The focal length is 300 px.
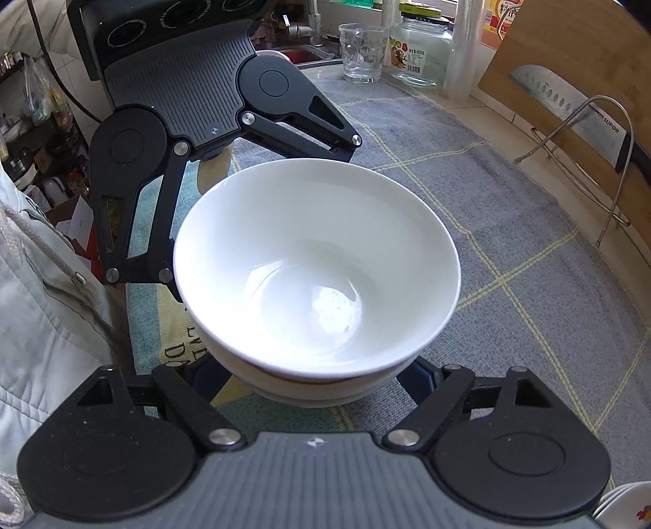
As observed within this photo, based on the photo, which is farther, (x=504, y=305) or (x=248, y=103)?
(x=504, y=305)

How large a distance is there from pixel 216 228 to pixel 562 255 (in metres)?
0.293

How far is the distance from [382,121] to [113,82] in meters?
0.312

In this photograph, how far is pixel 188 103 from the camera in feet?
0.413

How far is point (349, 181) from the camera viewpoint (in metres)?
0.138

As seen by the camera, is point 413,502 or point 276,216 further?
point 276,216

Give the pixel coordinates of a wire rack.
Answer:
(578, 110)

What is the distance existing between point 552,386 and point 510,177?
231 millimetres

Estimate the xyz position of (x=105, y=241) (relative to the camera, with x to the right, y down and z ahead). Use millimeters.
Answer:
(-97, -17, 117)

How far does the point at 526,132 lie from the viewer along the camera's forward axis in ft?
1.141

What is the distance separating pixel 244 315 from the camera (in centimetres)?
12.7

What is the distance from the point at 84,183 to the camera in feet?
4.543

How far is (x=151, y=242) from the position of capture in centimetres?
12.9

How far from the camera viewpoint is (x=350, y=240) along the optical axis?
0.146m

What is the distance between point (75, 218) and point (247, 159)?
4.074 feet

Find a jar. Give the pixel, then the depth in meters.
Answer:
[421,49], 0.363 meters

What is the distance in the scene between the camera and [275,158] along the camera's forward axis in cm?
29.1

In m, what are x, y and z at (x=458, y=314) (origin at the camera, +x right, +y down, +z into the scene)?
(0.099, 0.025, 0.190)

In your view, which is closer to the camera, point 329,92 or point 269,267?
point 269,267

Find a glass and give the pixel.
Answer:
(362, 53)
